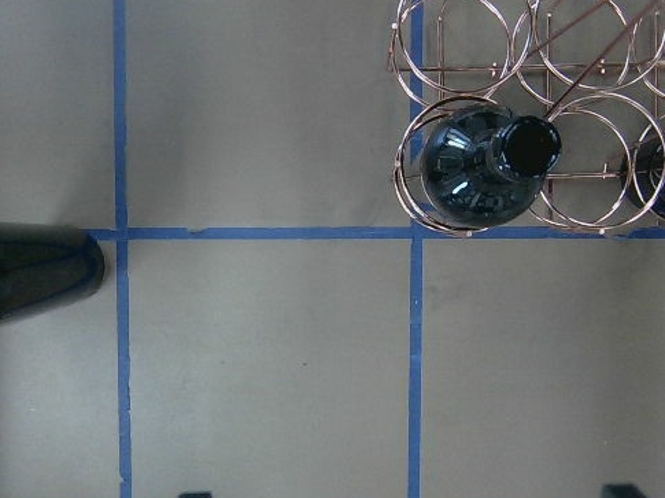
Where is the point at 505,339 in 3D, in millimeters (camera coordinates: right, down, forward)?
(144, 76, 521)

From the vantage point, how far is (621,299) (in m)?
0.514

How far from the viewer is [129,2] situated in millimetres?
528

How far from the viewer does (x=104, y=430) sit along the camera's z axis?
543mm

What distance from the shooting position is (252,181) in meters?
0.528

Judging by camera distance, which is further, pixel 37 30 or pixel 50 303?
pixel 37 30

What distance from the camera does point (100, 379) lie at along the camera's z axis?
0.542 metres

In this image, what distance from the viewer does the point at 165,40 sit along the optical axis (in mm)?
528

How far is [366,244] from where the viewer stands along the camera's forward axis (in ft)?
1.722

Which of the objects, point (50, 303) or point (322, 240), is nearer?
point (50, 303)

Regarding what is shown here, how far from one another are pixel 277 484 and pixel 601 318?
30.6 centimetres

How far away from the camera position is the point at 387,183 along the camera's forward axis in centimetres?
52.3

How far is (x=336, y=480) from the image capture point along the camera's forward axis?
0.534 metres

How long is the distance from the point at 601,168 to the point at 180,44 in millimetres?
359

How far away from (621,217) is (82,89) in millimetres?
455

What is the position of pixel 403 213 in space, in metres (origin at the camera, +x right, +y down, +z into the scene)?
(0.059, -0.029, 0.523)

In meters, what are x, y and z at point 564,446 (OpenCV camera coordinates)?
(0.195, 0.166, 0.522)

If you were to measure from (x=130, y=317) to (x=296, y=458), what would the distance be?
0.603 ft

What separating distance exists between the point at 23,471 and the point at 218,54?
0.390 metres

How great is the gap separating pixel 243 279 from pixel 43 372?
18.8 centimetres

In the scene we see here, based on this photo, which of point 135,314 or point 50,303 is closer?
point 50,303
